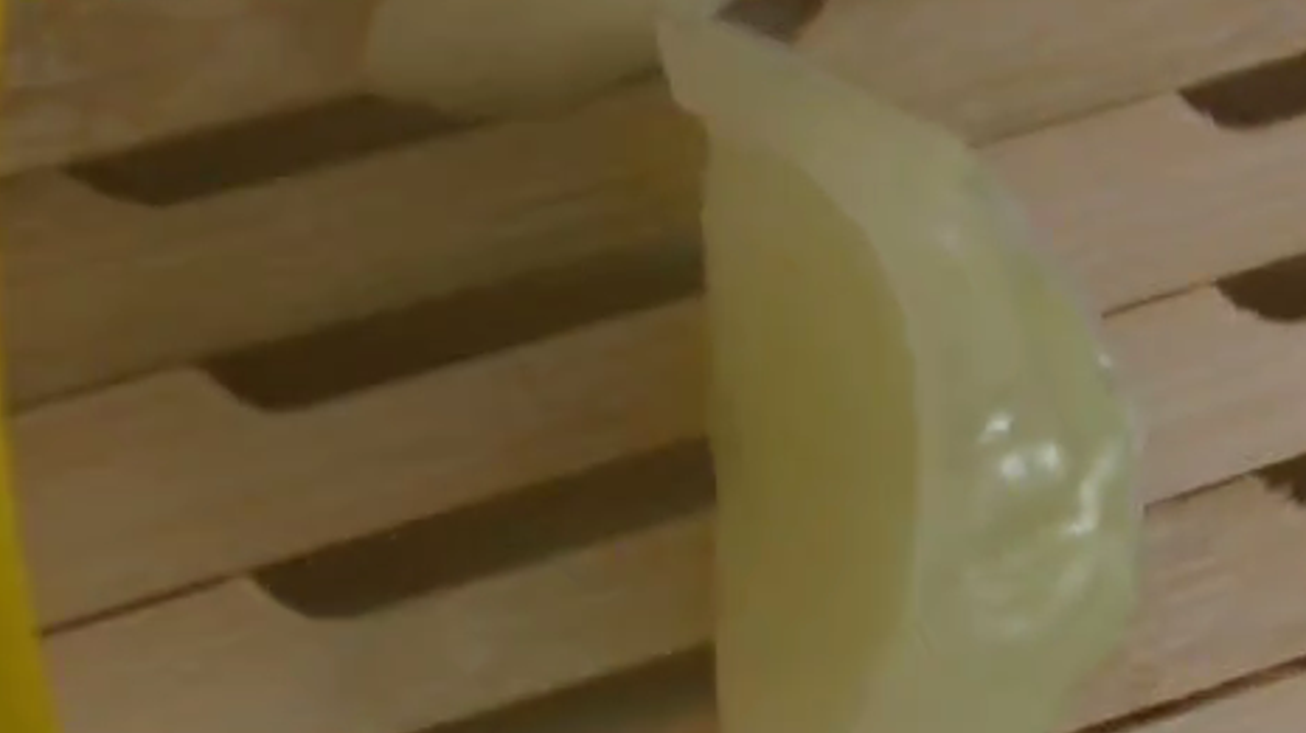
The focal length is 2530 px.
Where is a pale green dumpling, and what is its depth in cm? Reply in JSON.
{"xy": [914, 400], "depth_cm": 15.6}
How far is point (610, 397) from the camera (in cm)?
16.9
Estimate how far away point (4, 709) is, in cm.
12.9
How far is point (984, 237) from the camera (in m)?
0.164
